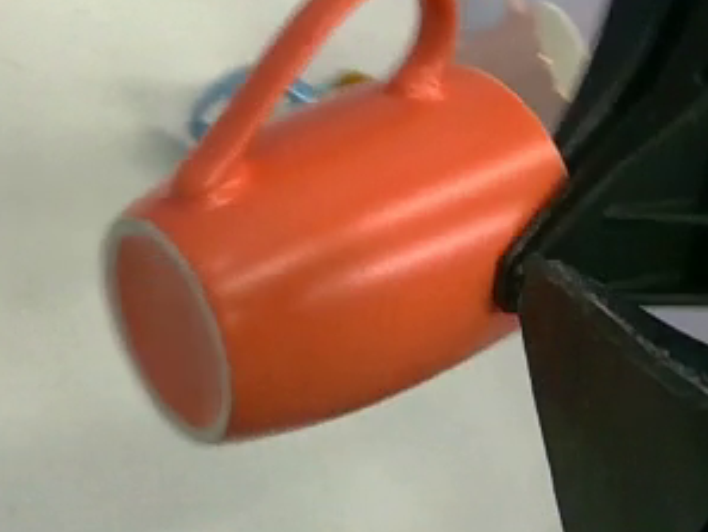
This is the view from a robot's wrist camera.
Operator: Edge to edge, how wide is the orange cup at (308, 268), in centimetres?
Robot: 8.3 cm
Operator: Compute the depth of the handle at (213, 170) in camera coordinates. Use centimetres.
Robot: Its depth is about 20.9 cm.
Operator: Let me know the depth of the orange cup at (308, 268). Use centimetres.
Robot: Its depth is about 20.4 cm.
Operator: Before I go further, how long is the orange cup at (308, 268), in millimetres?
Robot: close to 117 mm
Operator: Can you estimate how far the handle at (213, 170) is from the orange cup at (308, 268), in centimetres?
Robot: roughly 3.0 cm
